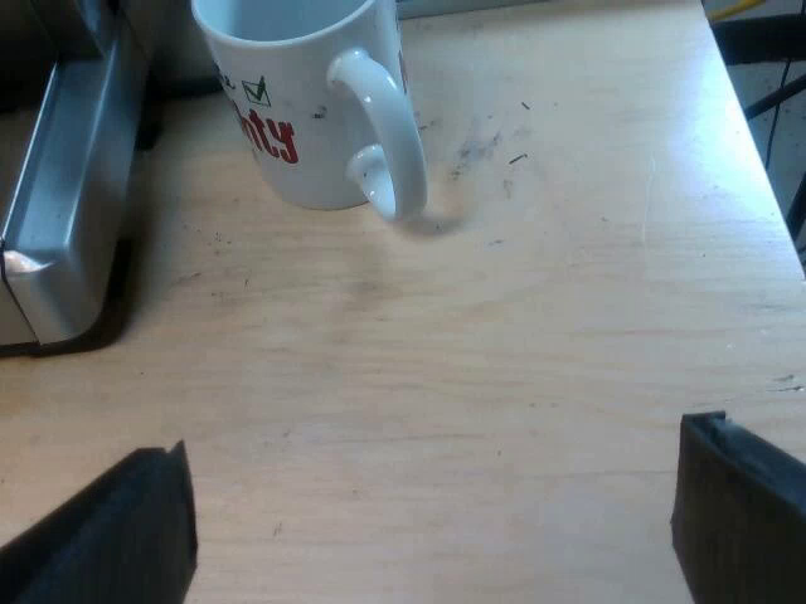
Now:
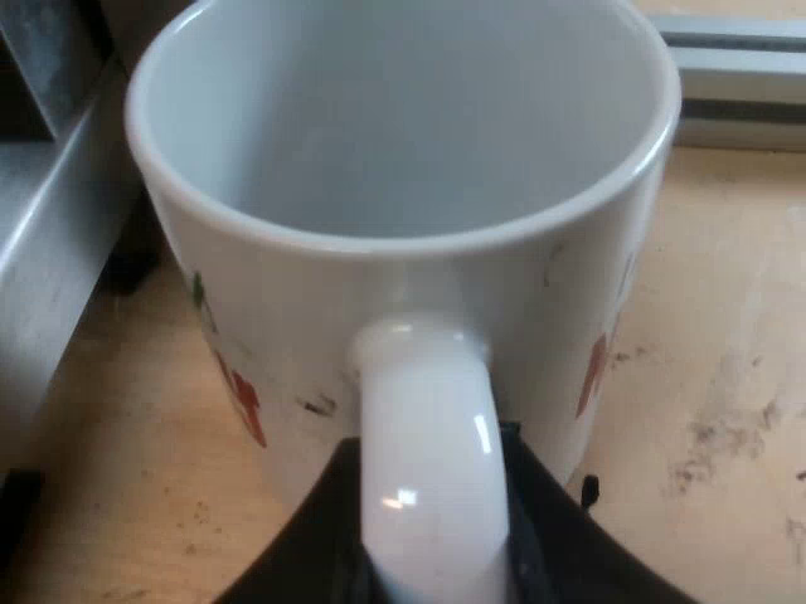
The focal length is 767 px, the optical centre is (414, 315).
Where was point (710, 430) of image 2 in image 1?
[467, 152]
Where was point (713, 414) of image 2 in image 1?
[469, 144]
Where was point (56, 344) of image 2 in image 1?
[125, 164]
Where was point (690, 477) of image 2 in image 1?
[458, 173]
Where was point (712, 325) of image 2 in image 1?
[468, 104]
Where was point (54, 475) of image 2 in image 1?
[138, 236]
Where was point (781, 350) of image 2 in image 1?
[503, 108]
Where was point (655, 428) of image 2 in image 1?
[441, 156]
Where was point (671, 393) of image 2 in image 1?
[448, 139]
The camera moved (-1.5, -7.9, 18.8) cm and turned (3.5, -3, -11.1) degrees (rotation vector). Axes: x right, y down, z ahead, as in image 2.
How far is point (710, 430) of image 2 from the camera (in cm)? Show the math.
In image 1: (467, 152)
Lens distortion: small
Without the rotation = (467, 152) rotated by (-3.5, 3, 11.1) degrees = (532, 216)
Parallax in y = 216 - 430 = -214 px
Pixels from centre = 216 - 315 = -99 px
Depth = (focal length * move down - pixels from centre * move ahead) / parallax = (767 * (-7.9) - (-99) * 18.8) / (-214) = (-6059.3 - (-1861.2)) / (-214) = -4198.1 / (-214) = 19.6 cm
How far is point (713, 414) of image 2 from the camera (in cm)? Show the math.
In image 1: (469, 144)
Lens distortion: small
Without the rotation = (469, 144) rotated by (-3.5, 3, 11.1) degrees = (536, 209)
Parallax in y = 209 - 414 = -205 px
Pixels from centre = 209 - 315 = -106 px
Depth = (focal length * move down - pixels from centre * move ahead) / parallax = (767 * (-7.9) - (-106) * 18.8) / (-205) = (-6059.3 - (-1992.8)) / (-205) = -4066.5 / (-205) = 19.8 cm
